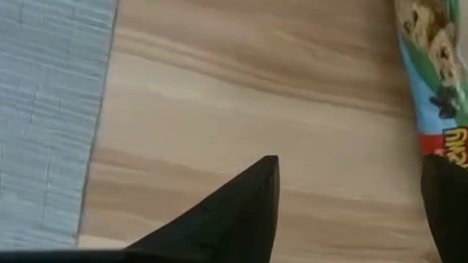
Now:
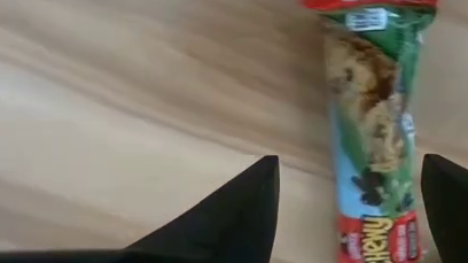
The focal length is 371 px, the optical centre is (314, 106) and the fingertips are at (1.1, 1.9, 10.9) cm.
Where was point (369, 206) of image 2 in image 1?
[447, 119]
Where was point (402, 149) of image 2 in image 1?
[461, 70]
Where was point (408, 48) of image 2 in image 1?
out of view
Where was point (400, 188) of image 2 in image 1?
[467, 101]
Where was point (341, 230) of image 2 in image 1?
[427, 151]
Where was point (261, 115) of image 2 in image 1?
[350, 73]
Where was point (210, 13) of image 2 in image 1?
[308, 3]
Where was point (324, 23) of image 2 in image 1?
out of view
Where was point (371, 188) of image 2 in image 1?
[445, 103]
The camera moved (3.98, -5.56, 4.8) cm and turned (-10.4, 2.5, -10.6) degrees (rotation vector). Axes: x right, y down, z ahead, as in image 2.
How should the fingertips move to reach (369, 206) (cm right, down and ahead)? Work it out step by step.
Same point in image 1: (447, 119)
Lens distortion: small
Corrected for the turn = (447, 119) rotated by (10.4, -2.5, 10.6) degrees = (431, 75)
Shift in y = 75 - 206 = -131 px
Pixels from centre = 75 - 106 = -31 px
Depth = (focal length · move down - pixels from centre · move ahead) / shift = (371 · (-5.56) - (-31) · 4.8) / (-131) = (-2062.76 - (-148.8)) / (-131) = -1913.96 / (-131) = 14.6 cm
Right of the camera = (x - centre x) · depth / focal length = (369 - 314) · 14.6 / 371 = 2.2 cm
Down from the camera = (y - centre y) · depth / focal length = (206 - 106) · 14.6 / 371 = 3.9 cm
Offset = (right, down, depth) - fingertips = (2.2, 3.9, 14.6) - (1.1, 1.9, 10.9) = (1.1, 2.0, 3.7) cm
Is that point where the fingertips would close? no
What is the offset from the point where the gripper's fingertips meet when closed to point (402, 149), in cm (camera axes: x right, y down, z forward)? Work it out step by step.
Same point in image 1: (461, 70)
Lens distortion: small
Corrected for the turn = (461, 70) rotated by (10.4, -2.5, 10.6) degrees = (457, 29)
Shift in y = 29 - 149 = -120 px
Pixels from centre = 29 - 106 = -77 px
Depth = (focal length · move down - pixels from centre · move ahead) / shift = (371 · (-5.56) - (-77) · 4.8) / (-120) = (-2062.76 - (-369.6)) / (-120) = -1693.16 / (-120) = 14.1 cm
Right of the camera = (x - centre x) · depth / focal length = (402 - 314) · 14.1 / 371 = 3.3 cm
Down from the camera = (y - centre y) · depth / focal length = (149 - 106) · 14.1 / 371 = 1.6 cm
Offset = (right, down, depth) - fingertips = (3.3, 1.6, 14.1) - (1.1, 1.9, 10.9) = (2.2, -0.3, 3.2) cm
Is that point where the fingertips would close? no
